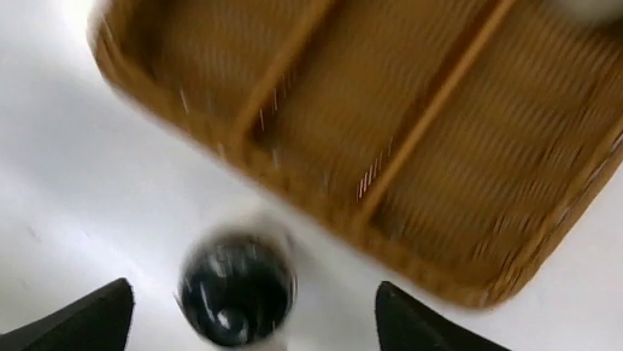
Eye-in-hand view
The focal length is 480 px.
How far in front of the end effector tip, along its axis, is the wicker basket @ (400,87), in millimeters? 194 millimeters
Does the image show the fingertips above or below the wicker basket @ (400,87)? below
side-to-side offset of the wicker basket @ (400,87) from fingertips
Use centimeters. 9.1 centimeters to the right
